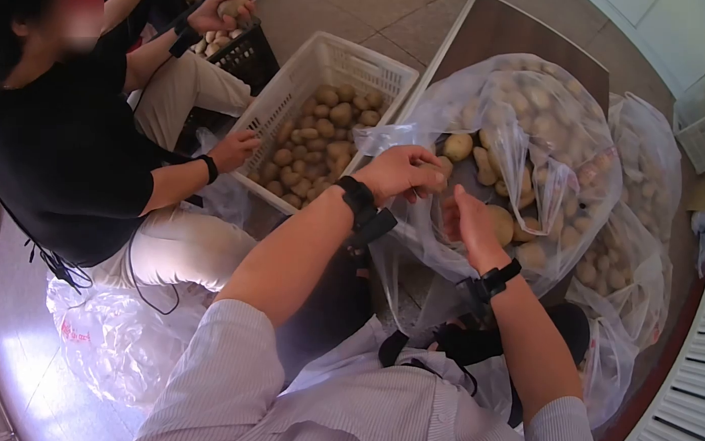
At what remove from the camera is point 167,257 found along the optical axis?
1.514 feet

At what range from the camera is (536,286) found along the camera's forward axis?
1.900 feet

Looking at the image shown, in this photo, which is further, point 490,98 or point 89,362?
point 89,362

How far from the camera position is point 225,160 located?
2.117 feet

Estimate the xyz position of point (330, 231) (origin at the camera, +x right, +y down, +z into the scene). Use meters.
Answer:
(-0.027, 0.013, 0.374)

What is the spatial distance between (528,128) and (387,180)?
1.351 feet

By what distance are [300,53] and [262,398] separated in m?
0.81

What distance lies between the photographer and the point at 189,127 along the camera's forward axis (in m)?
0.89

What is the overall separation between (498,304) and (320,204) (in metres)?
0.30

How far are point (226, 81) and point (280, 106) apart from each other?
0.17 meters

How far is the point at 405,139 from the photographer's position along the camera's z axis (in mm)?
567

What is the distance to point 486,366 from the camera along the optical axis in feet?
1.55

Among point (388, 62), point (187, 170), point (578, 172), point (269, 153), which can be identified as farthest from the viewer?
point (269, 153)

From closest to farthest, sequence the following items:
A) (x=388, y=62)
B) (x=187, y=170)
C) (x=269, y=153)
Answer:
(x=187, y=170) → (x=388, y=62) → (x=269, y=153)

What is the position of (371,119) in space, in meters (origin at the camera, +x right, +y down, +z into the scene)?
(0.061, -0.306, 0.907)

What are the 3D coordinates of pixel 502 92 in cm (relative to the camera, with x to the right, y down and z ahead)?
(34.2, -29.3, 60.6)

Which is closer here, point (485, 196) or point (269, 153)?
point (485, 196)

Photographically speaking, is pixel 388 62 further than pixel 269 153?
No

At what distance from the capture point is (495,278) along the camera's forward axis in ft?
1.34

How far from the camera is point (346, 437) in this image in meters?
0.20

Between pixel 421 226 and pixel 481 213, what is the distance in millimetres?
151

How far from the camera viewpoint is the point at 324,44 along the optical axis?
0.79 metres

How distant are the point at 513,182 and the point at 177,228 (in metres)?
0.62
